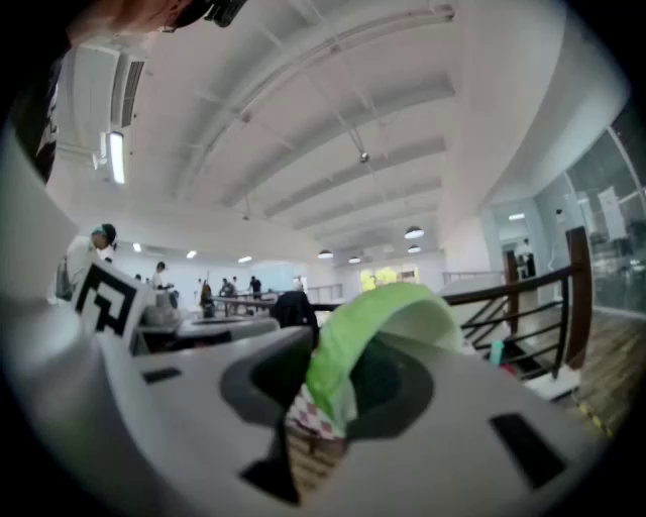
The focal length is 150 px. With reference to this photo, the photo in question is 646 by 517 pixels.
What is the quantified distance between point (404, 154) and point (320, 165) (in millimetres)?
1885

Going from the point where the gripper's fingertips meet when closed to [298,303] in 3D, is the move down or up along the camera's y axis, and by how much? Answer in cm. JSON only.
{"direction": "down", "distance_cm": 32.3}

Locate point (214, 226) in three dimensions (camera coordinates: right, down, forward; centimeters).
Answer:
(-308.2, -78.2, 359.4)

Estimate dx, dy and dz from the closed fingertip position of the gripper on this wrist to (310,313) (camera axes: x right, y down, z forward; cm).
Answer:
(-11.5, 38.2, 98.2)

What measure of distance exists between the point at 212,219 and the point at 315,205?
3.048 m

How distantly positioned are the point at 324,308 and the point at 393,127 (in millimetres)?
3124

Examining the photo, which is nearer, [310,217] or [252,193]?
[252,193]

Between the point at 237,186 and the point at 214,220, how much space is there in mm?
1238

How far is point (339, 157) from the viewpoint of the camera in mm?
2902

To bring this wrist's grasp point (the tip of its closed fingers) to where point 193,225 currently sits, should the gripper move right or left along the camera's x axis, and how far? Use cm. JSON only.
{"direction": "left", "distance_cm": 344.7}

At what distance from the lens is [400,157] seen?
284.8 cm

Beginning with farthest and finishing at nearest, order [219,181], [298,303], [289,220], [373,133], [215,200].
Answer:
[289,220] > [215,200] > [219,181] > [373,133] > [298,303]

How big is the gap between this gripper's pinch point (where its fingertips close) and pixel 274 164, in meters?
3.495

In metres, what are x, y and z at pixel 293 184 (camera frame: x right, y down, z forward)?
(-0.852, -1.799, 3.612)

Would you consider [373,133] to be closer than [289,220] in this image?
Yes

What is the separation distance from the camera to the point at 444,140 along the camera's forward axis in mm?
2267

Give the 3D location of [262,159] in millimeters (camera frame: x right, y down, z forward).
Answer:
(-1270, -1912, 2606)

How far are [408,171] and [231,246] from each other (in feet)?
16.868

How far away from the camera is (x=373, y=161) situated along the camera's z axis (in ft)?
10.116

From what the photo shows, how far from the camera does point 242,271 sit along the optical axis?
179.92 inches

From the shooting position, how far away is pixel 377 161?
309.1 centimetres

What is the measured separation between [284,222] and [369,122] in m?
4.131

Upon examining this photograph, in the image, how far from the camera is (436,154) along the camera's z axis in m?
2.594

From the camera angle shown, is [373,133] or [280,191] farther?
[280,191]

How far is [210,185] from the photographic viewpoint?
2.851 metres

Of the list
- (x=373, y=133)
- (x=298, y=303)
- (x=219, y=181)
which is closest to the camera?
(x=298, y=303)

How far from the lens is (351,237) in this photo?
6.301 meters
